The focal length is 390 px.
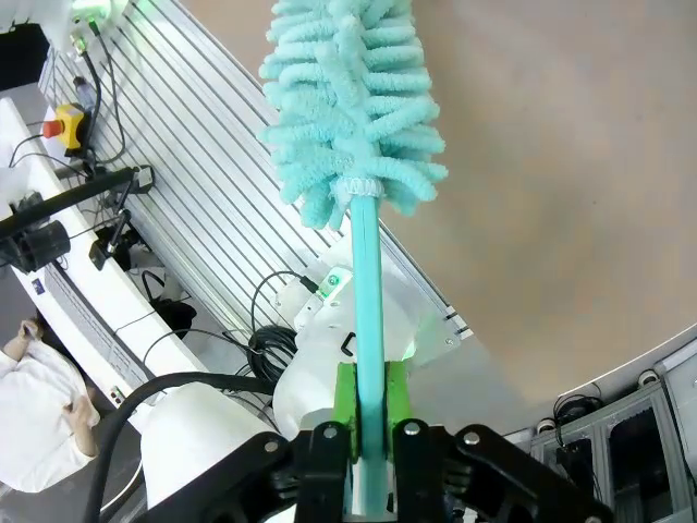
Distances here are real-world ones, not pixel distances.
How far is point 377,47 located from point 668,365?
61.25 inches

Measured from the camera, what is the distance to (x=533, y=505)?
76 mm

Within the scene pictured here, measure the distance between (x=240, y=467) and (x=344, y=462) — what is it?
2.7 cm

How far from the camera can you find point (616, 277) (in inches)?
12.57

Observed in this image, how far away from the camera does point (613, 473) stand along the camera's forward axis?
1.00m

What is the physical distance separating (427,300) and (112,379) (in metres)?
0.89

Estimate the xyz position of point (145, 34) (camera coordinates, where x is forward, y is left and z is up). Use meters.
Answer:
(0.534, 0.353, 0.414)

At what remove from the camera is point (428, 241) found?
15.02 inches

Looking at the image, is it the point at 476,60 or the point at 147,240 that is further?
the point at 147,240

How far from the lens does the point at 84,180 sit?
0.73 m

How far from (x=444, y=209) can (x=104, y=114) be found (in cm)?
70.3

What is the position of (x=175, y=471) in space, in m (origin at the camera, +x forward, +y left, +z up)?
(0.275, 0.142, -0.167)

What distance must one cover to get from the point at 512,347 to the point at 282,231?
384 millimetres

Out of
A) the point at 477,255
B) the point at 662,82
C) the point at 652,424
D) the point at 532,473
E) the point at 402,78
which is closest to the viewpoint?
the point at 532,473

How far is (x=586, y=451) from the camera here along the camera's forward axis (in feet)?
3.67

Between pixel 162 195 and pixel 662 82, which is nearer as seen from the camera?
pixel 662 82

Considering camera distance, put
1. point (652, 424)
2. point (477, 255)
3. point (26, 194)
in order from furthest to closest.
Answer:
point (652, 424) > point (26, 194) > point (477, 255)

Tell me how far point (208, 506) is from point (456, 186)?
1.078 ft

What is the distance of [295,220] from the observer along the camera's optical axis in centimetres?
59.3

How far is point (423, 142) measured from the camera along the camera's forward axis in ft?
0.45

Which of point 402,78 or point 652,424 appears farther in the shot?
point 652,424

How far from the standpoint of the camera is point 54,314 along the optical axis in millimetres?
930

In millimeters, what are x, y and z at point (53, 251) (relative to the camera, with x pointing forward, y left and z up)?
(684, 637, 42)
